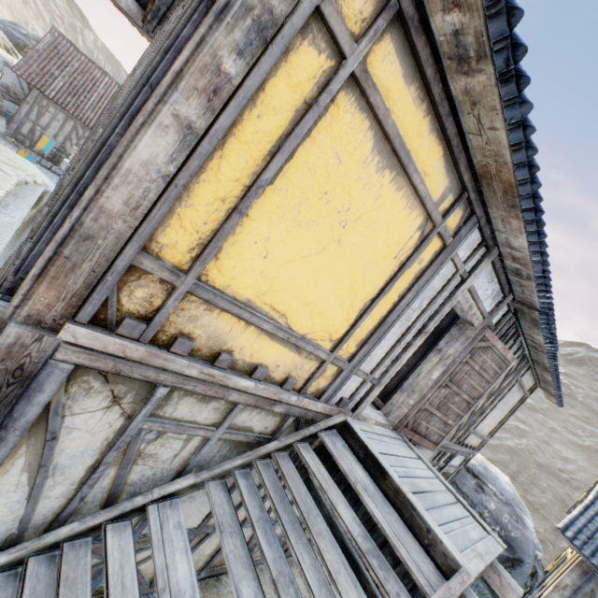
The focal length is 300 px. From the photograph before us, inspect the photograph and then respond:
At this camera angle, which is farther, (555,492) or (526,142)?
(555,492)

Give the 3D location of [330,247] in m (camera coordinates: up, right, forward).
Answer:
(0.44, 0.26, 2.51)

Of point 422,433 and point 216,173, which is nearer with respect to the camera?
point 216,173

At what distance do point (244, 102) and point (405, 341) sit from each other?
325 cm

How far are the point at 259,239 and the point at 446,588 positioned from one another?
3.06m

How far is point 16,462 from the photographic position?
2.01m

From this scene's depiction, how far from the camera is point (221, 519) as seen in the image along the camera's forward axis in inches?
102

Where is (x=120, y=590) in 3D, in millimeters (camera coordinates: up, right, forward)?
(-2090, -1281, 2141)

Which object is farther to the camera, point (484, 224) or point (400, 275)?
point (484, 224)

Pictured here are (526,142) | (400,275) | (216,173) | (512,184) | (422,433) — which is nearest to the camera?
(216,173)

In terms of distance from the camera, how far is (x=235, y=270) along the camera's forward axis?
2178 mm

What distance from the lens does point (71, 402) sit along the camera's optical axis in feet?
6.57

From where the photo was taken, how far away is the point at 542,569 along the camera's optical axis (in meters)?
9.15

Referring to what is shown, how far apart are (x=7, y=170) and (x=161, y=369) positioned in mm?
2709

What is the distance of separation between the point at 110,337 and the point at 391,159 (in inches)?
95.0

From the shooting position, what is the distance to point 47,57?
51.2 ft

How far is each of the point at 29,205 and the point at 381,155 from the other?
3.27m

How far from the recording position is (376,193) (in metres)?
2.48

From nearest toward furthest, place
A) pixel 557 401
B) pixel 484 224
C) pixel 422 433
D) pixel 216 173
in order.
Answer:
pixel 216 173 → pixel 484 224 → pixel 422 433 → pixel 557 401

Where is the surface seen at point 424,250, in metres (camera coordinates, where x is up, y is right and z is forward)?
(0.51, 1.33, 3.17)

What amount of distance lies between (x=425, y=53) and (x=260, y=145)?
1.35 meters

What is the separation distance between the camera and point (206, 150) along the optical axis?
169 centimetres

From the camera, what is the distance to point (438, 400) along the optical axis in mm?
4934
